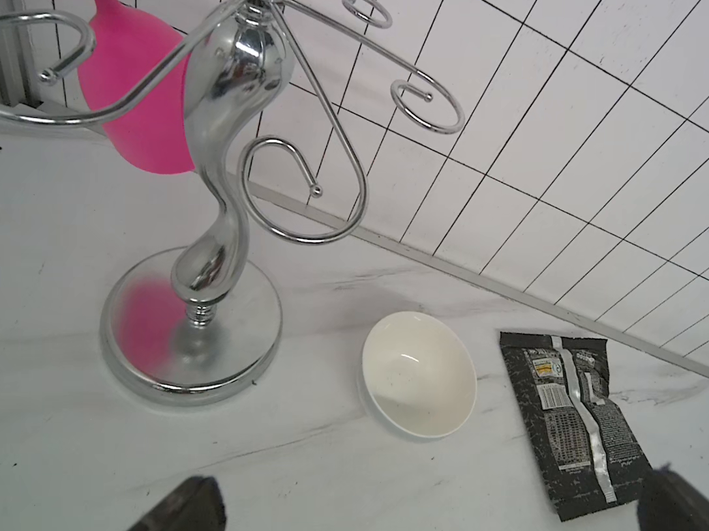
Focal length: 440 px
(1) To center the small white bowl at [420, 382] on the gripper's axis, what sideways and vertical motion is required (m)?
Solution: 0.001 to the right and 0.240 down
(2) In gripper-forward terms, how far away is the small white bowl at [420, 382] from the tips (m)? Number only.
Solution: 0.284
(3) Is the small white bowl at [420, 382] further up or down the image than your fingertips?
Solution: up
